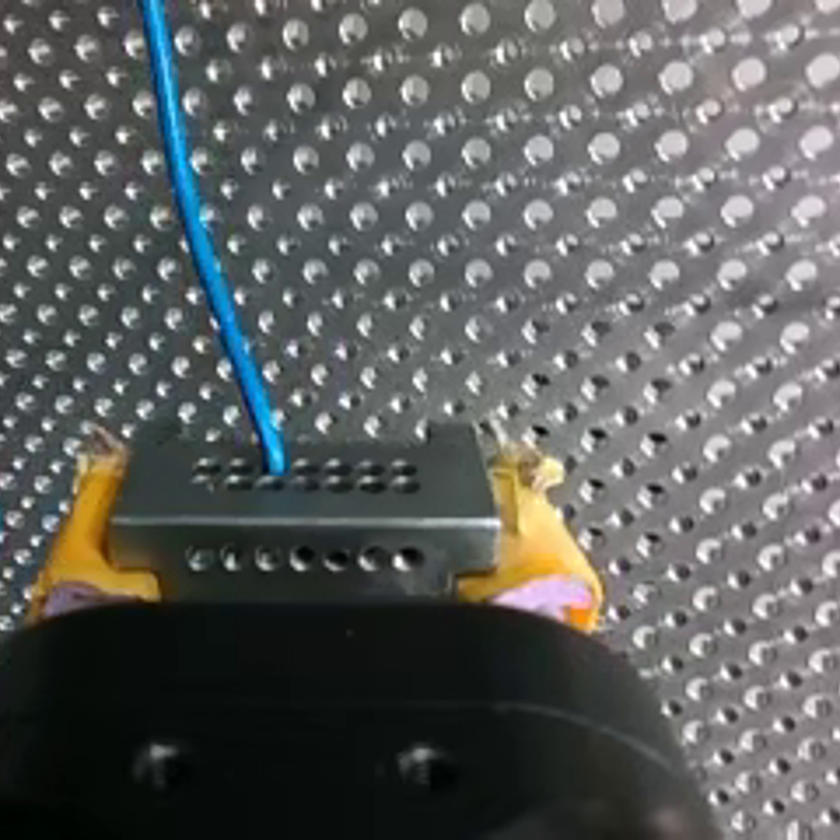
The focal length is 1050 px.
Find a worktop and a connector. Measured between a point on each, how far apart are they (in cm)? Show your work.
Worktop: at (698, 264), depth ≈ 33.6 cm
Connector: at (299, 491), depth ≈ 11.8 cm
Offset across the image ≈ 14.0 cm
Depth offset = 33.6 - 11.8 = 21.8 cm
Total distance = sqrt(offset across the image^2 + depth offset^2) = sqrt(14.0^2 + 21.8^2) = 25.9 cm
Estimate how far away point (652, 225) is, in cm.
33.7
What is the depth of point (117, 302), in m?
0.419
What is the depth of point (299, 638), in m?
0.086
